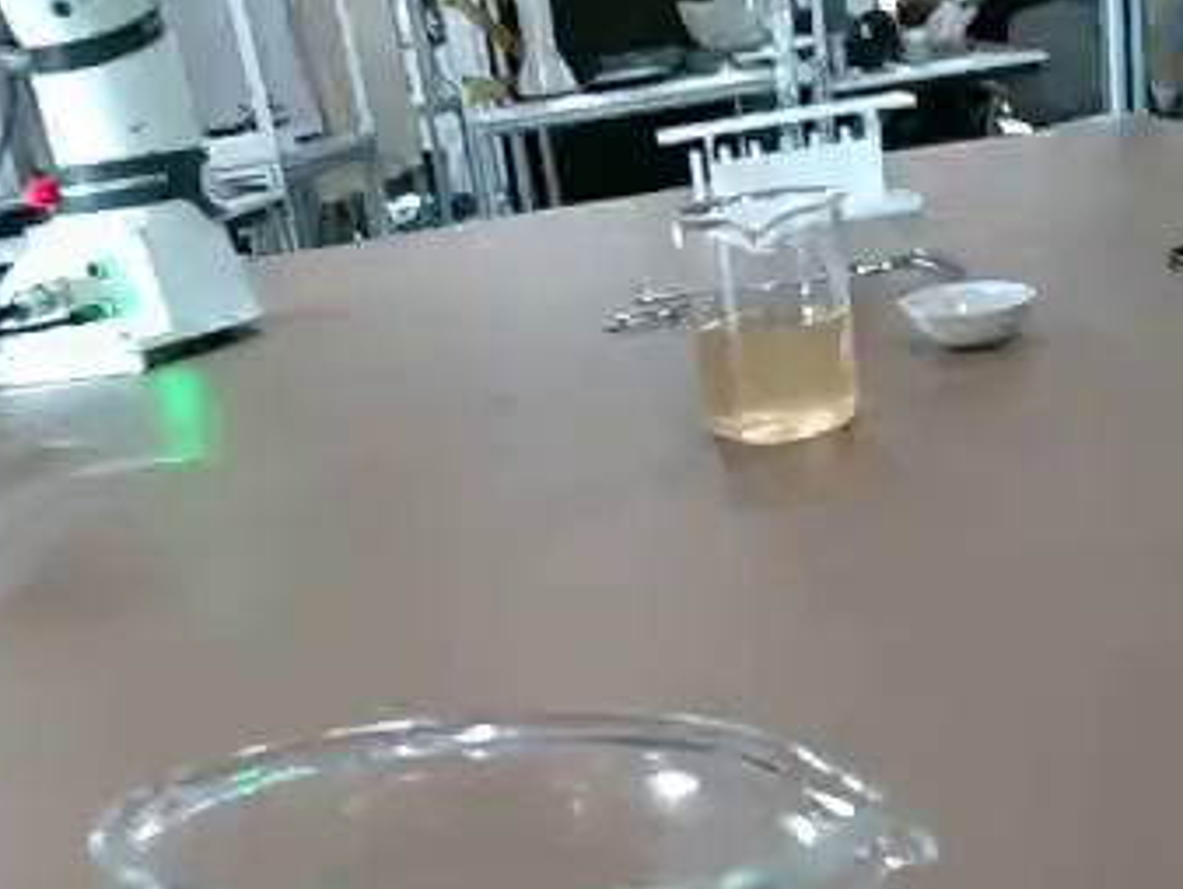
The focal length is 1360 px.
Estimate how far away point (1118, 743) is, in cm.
32.5
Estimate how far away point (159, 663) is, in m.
0.466
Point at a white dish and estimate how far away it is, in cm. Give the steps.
Pixel: (960, 313)
Opposite edges: (904, 315), (1027, 315)
Size in the image = 1027 - 904 = 123 px
Physical size ≈ 6.1 cm
Distance from the camera = focal length · physical size / size in the image = 1360 · 6.1 / 123 = 67.4 cm
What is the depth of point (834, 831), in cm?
12.5
